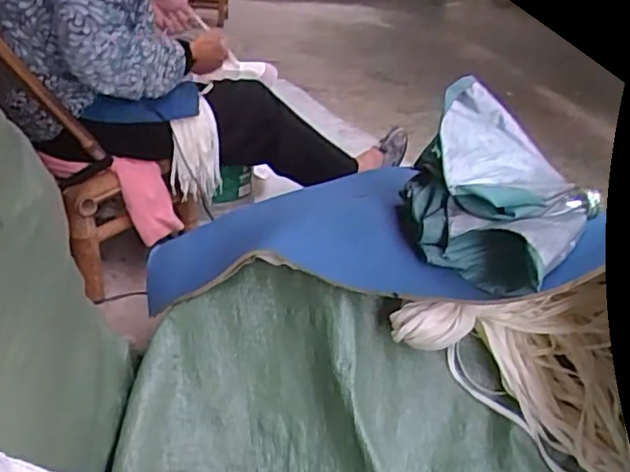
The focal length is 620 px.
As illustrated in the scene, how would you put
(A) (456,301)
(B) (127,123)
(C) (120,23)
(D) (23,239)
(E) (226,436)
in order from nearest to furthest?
(D) (23,239) < (A) (456,301) < (E) (226,436) < (C) (120,23) < (B) (127,123)

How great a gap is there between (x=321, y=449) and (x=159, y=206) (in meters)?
0.611

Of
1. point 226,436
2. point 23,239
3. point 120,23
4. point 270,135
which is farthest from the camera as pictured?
point 270,135

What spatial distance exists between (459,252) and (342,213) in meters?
0.218

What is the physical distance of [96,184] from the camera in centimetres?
110.0

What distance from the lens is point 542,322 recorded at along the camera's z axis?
0.779 meters

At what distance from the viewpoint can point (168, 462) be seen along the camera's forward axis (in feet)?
2.577

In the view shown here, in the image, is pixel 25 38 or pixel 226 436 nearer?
pixel 226 436

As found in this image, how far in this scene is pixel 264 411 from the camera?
2.727ft

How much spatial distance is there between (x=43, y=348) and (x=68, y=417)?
0.292ft

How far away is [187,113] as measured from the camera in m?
1.170

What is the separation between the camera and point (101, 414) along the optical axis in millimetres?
766

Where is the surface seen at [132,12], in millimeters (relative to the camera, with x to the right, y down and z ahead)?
(-314, -384, 1059)

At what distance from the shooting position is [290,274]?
2.780ft

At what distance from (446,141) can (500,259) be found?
164 mm

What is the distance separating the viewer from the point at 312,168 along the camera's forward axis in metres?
1.491

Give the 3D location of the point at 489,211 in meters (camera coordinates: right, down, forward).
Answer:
(0.215, -0.031, 0.757)

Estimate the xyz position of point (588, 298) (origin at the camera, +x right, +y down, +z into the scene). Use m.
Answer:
(0.343, 0.079, 0.772)

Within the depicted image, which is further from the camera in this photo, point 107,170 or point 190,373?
point 107,170

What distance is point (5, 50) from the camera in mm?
945

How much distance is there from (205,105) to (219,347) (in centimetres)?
54.7

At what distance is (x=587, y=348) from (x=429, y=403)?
0.215m

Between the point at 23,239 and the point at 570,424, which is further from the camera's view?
the point at 570,424
